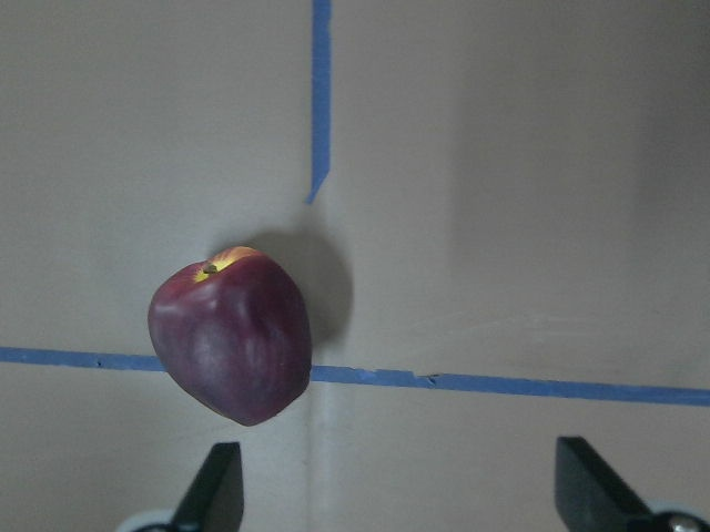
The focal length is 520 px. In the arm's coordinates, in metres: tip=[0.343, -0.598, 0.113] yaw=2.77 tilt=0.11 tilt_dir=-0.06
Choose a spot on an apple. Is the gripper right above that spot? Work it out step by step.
Apple: at (227, 320)
Going straight down, the gripper lands at: (403, 337)
Offset right in the picture: about -0.075 m
Offset up in the picture: about 0.024 m
Picture right, in the arm's axes = (cos(yaw), sin(yaw)) = (cos(2.77), sin(2.77)) = (-0.932, 0.363)
Picture up, in the arm's axes = (-sin(yaw), cos(yaw)) = (-0.363, -0.932)
Move = offset right * picture right + offset up * picture up = -0.075 * (-0.932, 0.363) + 0.024 * (-0.363, -0.932) = (0.061, -0.050) m
Target = tip + move = (0.343, -0.598) + (0.061, -0.050) = (0.404, -0.648) m
Distance to move = sqrt(0.061^2 + (-0.050)^2) = 0.079 m
Lined up (within 0.02 m)? 0.079 >= 0.02, so no
